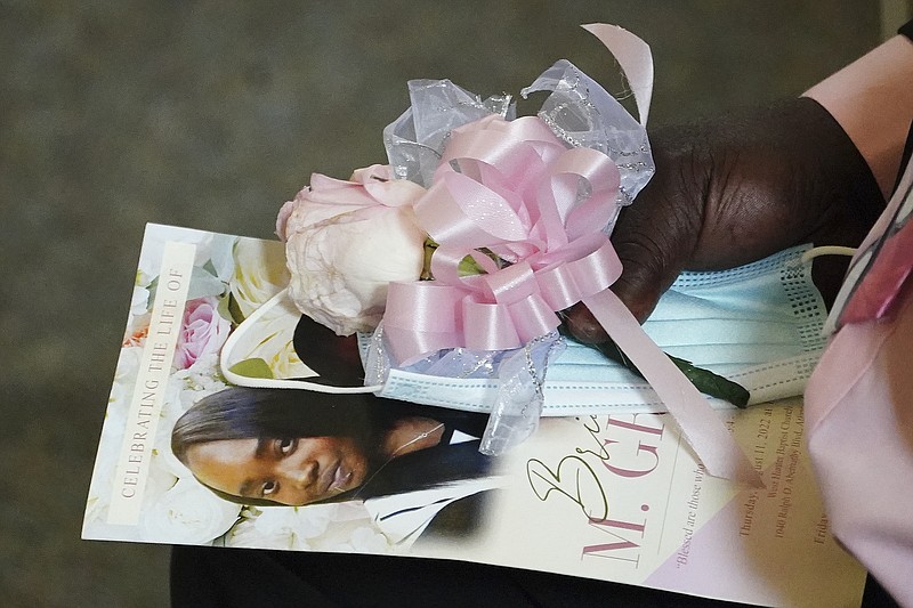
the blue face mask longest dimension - 161 millimetres
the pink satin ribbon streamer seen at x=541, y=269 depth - 460 millimetres
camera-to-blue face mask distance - 497 millimetres
